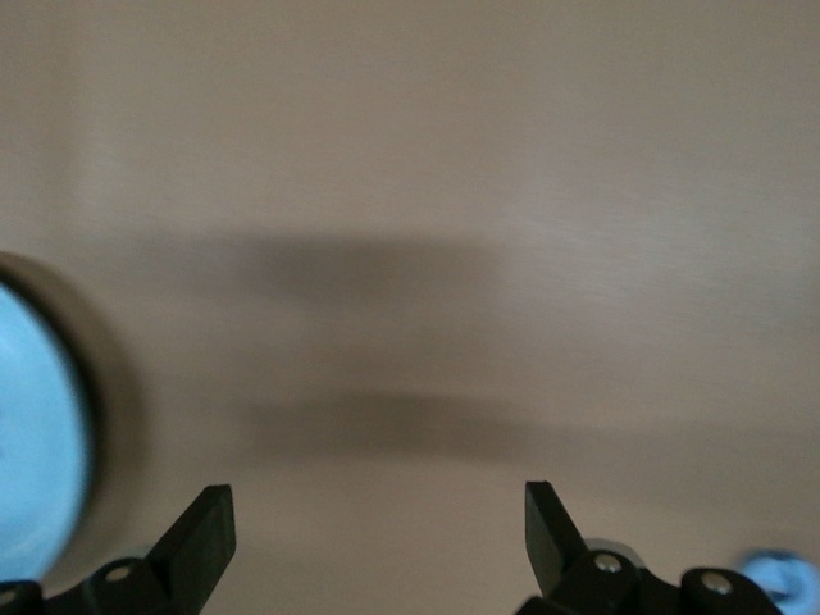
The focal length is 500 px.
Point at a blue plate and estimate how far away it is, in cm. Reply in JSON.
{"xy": [44, 413], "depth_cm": 26.4}
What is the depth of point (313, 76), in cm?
23.6
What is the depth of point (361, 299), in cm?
24.3
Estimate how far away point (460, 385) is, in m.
0.241
